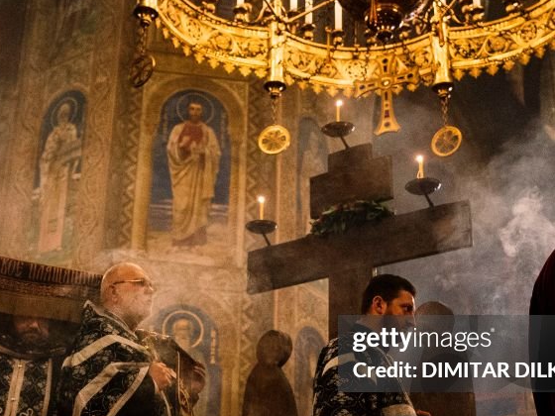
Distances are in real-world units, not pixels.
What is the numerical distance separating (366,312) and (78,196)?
6048mm

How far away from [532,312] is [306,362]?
251 inches

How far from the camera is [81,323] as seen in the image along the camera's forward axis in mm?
3600

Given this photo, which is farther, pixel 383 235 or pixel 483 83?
pixel 483 83

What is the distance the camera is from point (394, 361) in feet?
11.5

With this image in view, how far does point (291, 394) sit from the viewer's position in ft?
15.1

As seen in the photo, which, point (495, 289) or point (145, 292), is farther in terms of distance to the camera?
point (495, 289)

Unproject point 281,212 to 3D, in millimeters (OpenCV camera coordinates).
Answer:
(51, 56, 9396)

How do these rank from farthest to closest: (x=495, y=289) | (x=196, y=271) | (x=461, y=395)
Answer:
(x=495, y=289)
(x=196, y=271)
(x=461, y=395)

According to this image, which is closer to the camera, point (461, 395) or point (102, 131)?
point (461, 395)

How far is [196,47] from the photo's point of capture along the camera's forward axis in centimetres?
536

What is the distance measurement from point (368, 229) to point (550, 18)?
1985 millimetres

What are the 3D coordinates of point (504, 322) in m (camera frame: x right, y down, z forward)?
(2.36, 1.19, 8.12)

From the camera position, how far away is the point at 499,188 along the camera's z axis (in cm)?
1165

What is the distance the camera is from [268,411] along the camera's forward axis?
4.58 m

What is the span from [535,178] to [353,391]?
8.74 metres

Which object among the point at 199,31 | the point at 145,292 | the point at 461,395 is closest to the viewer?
the point at 145,292

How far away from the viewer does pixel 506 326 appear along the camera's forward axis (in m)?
8.06

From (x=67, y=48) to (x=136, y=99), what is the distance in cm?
148

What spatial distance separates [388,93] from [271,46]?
1.04m

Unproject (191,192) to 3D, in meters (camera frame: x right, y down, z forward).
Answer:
(-1.02, -0.18, 9.19)

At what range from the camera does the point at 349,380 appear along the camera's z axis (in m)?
3.32

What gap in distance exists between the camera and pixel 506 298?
10943 millimetres
